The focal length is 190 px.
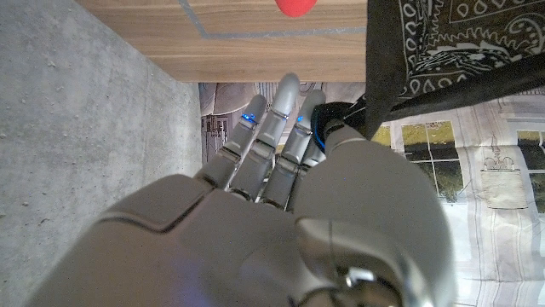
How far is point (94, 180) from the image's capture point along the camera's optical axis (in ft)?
1.436

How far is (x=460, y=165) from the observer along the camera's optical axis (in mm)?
615

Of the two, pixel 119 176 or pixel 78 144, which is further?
pixel 119 176

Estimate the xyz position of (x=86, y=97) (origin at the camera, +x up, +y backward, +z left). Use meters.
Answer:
(0.127, -0.416, 0.416)

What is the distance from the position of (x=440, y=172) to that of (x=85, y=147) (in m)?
0.984

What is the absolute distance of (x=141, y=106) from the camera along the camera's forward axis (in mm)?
570

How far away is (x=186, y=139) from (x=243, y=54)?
17.08 inches

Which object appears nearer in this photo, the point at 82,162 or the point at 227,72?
the point at 82,162

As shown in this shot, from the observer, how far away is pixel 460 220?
0.596 m

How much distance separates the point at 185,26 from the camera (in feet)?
1.481

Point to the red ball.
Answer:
(295, 8)

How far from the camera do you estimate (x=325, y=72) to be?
0.646m

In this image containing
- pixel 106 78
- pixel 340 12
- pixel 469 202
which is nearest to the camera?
pixel 340 12

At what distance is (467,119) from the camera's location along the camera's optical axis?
2.100ft

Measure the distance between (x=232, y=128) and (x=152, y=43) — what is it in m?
0.336

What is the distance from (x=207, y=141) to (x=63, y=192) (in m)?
0.424

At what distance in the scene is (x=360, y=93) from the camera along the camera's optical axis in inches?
27.73

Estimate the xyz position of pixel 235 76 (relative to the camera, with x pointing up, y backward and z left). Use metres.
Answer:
(0.278, -0.680, 0.146)

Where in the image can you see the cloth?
(430,43)
